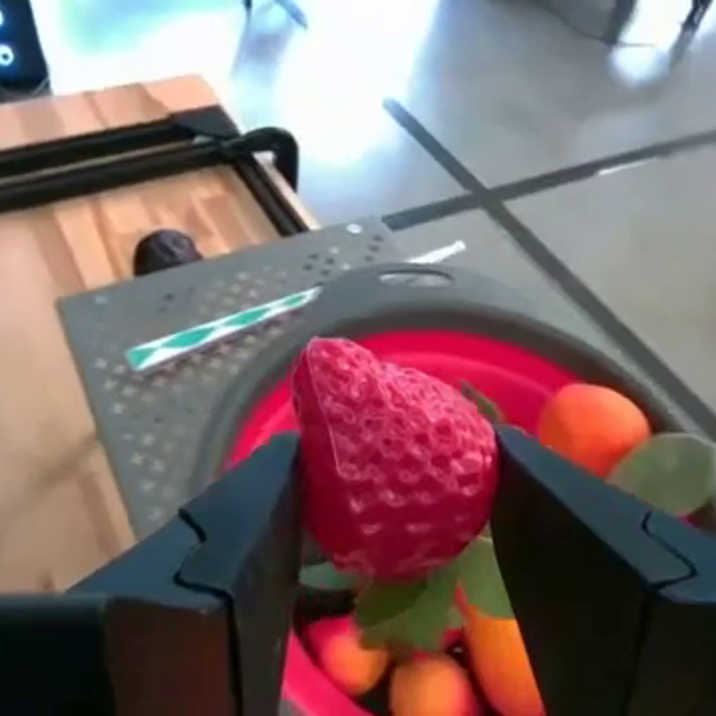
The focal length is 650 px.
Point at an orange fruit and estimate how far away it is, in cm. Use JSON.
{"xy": [591, 426], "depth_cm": 25.2}
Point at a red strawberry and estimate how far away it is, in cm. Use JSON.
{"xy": [392, 458], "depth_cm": 9.3}
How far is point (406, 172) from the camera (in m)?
2.18
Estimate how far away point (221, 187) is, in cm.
66.6
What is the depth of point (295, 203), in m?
0.65
